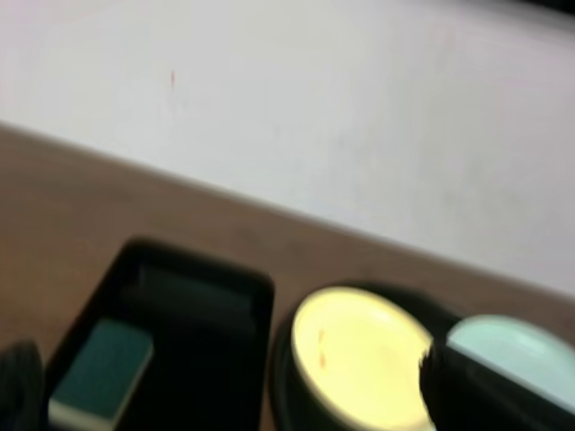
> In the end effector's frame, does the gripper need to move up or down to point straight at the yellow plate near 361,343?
down
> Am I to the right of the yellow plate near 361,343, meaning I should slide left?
no
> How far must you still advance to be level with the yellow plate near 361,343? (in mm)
roughly 299 millimetres
